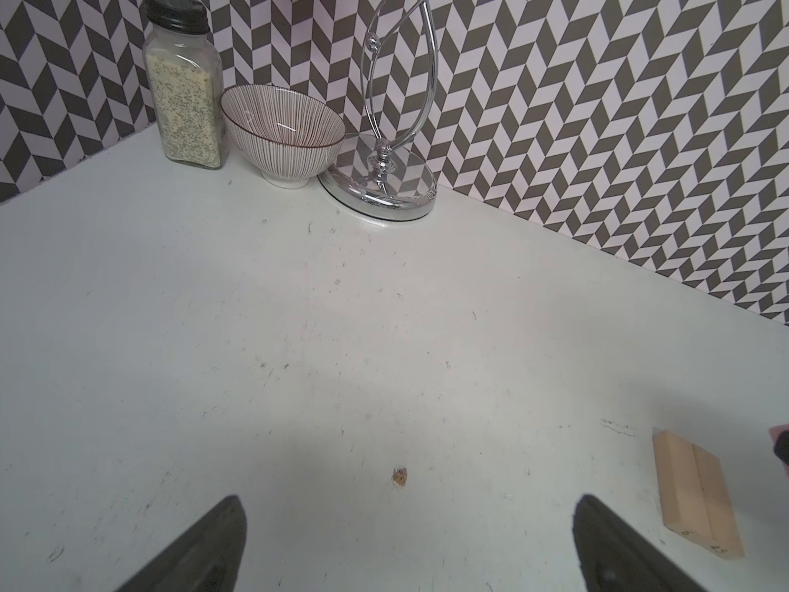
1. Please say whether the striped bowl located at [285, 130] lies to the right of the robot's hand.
no
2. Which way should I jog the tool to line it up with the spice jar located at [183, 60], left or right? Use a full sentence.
To grasp the spice jar located at [183, 60], the jaws have to slide left.
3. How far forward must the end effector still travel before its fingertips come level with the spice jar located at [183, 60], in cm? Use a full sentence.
Along the tool axis, the spice jar located at [183, 60] sits beyond the tool tip by 27.1 centimeters.
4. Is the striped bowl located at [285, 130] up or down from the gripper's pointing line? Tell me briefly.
Go up.
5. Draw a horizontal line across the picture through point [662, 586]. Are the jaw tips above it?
Yes.
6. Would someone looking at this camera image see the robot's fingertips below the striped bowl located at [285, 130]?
Yes.
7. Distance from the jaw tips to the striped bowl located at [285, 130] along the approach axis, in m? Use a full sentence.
Only counting the approach direction, the striped bowl located at [285, 130] is forward of the fingertip plane by 0.363 meters.
